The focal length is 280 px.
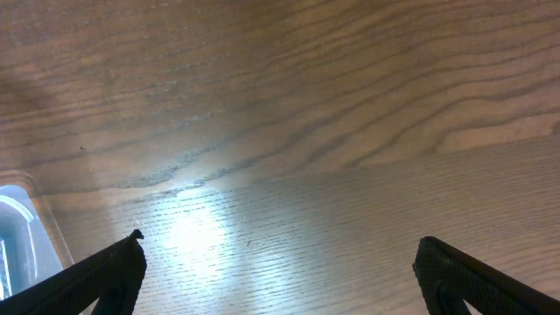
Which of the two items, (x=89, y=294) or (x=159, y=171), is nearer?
(x=89, y=294)

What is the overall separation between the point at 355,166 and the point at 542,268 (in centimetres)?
23.2

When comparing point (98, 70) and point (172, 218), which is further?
point (172, 218)

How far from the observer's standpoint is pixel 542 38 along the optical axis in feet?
0.709

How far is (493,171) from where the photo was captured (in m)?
0.249

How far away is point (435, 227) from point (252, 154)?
0.604 ft

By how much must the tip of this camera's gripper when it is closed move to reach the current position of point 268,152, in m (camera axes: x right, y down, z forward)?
(-0.007, -0.038, 0.138)

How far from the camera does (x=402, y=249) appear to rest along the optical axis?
0.882 feet

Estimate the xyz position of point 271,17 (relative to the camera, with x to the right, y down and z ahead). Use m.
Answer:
(-0.004, -0.099, 0.203)

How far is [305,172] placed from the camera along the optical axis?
0.240 metres

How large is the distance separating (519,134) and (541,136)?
0.065ft

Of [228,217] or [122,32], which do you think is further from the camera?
[228,217]

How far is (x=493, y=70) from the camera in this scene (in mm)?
222

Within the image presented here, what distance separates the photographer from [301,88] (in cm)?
21.9

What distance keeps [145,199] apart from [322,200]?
0.497 ft

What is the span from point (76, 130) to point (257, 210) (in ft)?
0.517

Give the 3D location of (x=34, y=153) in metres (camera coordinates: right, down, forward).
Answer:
(-0.193, -0.002, 0.223)

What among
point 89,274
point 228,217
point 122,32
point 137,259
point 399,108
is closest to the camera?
point 89,274

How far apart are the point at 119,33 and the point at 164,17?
0.035 metres

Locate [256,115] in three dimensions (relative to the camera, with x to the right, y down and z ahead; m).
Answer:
(-0.016, -0.032, 0.223)

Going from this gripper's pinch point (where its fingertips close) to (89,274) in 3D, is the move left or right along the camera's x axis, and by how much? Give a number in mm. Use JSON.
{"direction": "left", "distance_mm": 48}

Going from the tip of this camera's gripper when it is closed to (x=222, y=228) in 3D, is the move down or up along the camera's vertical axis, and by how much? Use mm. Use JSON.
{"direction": "down", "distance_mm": 30}

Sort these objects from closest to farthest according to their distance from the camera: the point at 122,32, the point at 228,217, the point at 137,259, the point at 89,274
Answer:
the point at 89,274 → the point at 137,259 → the point at 122,32 → the point at 228,217

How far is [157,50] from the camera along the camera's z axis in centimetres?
20.5

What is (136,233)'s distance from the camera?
0.816ft

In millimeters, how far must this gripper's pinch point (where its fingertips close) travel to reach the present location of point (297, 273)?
193

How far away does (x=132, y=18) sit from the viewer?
7.81 inches
